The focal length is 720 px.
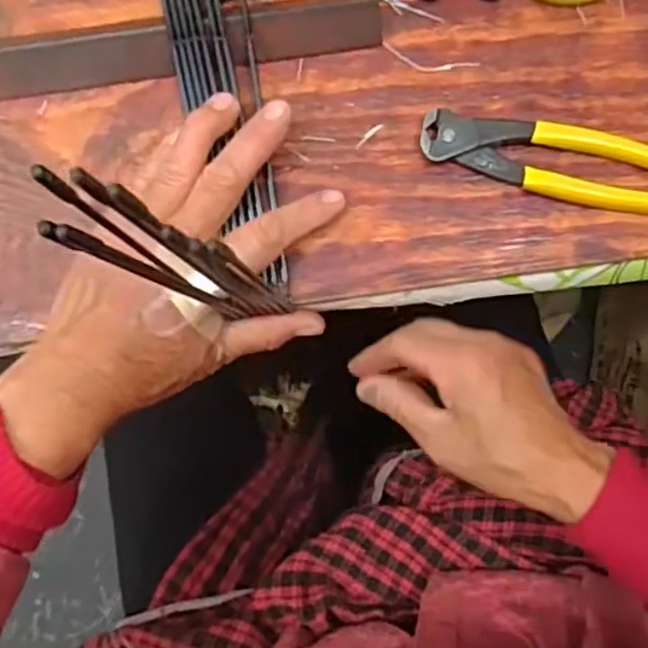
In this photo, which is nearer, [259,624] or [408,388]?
[408,388]

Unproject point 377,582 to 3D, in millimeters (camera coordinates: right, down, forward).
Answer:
(40, 177, 504)

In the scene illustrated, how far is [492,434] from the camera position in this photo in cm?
36.6

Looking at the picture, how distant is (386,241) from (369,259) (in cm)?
1.4

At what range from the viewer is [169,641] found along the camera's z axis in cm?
50.1

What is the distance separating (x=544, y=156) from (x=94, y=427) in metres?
0.27

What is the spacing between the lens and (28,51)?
0.41 metres

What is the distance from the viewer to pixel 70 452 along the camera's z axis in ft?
1.17

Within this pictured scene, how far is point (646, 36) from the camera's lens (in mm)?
399

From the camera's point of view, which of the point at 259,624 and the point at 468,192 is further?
the point at 259,624

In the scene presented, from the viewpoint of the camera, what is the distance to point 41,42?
1.357 feet

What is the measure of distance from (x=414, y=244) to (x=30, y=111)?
0.735ft

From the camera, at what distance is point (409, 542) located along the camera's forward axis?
20.24 inches

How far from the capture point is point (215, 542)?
21.95 inches

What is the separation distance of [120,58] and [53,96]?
0.04m

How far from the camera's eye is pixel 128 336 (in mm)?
364

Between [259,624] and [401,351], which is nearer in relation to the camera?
[401,351]

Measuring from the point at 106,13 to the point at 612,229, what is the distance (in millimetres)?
310

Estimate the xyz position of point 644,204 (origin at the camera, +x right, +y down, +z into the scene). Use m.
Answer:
(0.182, -0.068, 0.385)

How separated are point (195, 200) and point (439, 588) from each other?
0.29m

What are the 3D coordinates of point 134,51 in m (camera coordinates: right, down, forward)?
(-0.102, -0.151, 0.413)
